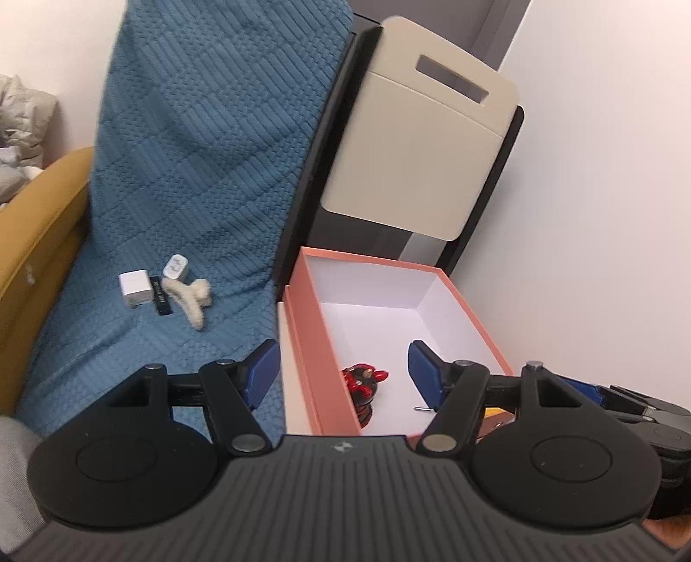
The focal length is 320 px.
camera proximity the spot at pixel (92, 356) vs the spot at pixel (507, 388): the spot at pixel (507, 388)
range the spot at pixel (227, 194) to the open pink box seen at (317, 341): 0.269m
white wall position in the image: (595, 215)
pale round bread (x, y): not in the image
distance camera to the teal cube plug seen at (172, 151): can't see any teal cube plug
can see the white plug: yes
